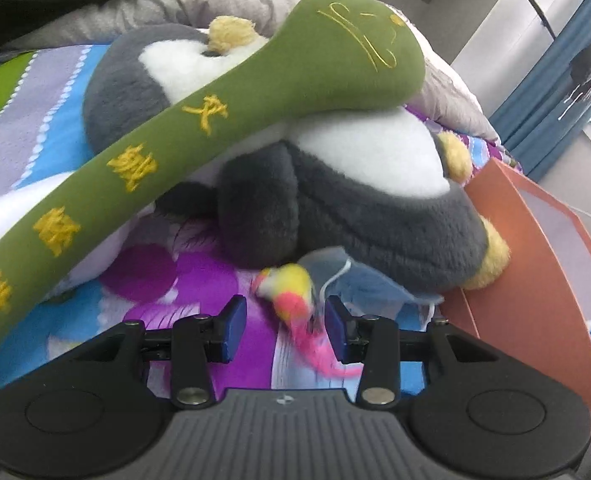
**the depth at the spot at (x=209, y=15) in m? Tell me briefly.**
0.272 meters from the camera.

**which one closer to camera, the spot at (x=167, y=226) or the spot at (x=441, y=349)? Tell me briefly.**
The nearer one is the spot at (x=441, y=349).

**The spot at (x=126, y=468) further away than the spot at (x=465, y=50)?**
No.

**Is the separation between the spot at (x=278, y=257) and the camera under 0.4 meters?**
Yes.

